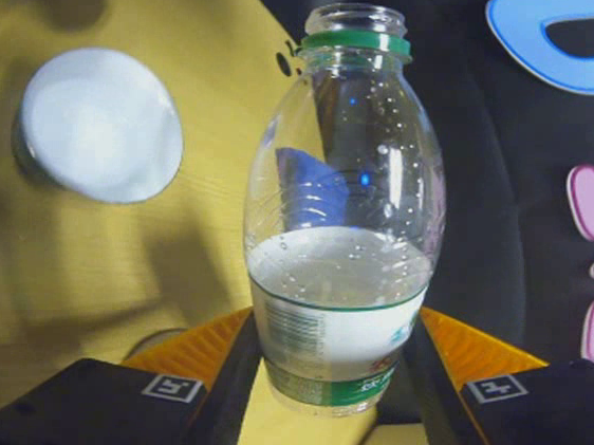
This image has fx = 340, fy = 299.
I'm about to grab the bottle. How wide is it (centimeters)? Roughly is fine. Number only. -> 6
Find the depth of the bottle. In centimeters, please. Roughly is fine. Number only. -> 9
